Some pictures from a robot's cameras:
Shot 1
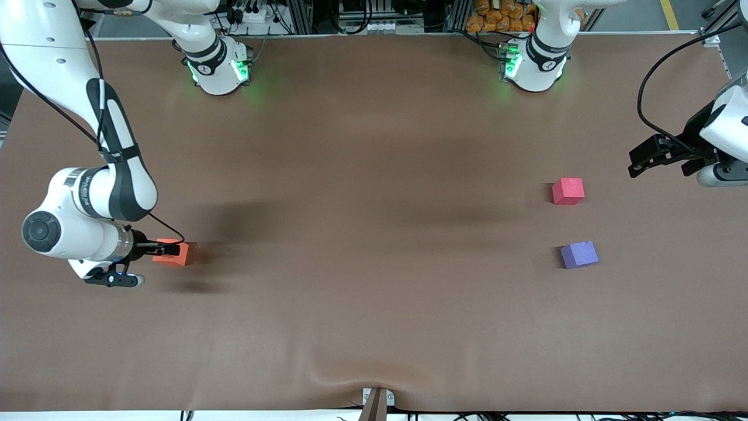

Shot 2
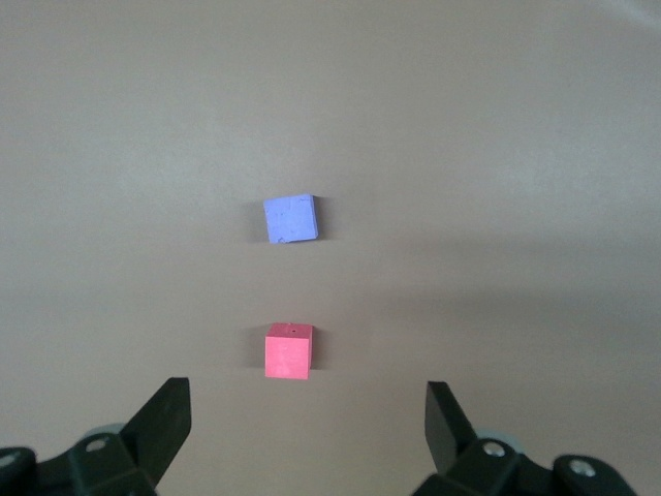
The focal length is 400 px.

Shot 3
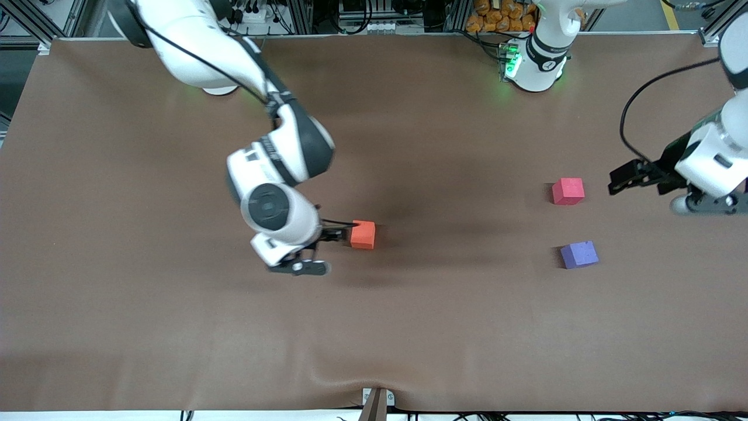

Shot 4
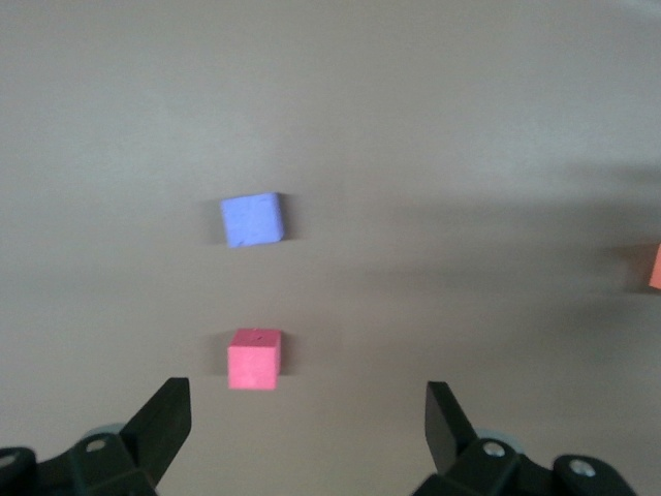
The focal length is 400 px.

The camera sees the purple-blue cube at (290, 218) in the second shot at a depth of 0.52 meters.
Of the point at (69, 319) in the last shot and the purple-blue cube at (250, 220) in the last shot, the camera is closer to the purple-blue cube at (250, 220) in the last shot.
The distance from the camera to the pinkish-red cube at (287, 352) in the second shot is 0.55 meters.
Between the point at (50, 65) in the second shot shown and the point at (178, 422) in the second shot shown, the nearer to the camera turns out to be the point at (178, 422) in the second shot shown.
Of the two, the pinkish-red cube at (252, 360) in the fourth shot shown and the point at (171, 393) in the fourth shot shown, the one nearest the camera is the point at (171, 393) in the fourth shot shown.
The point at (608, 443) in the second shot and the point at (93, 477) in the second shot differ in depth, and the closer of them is the point at (93, 477) in the second shot.
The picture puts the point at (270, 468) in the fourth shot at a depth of 0.61 meters.
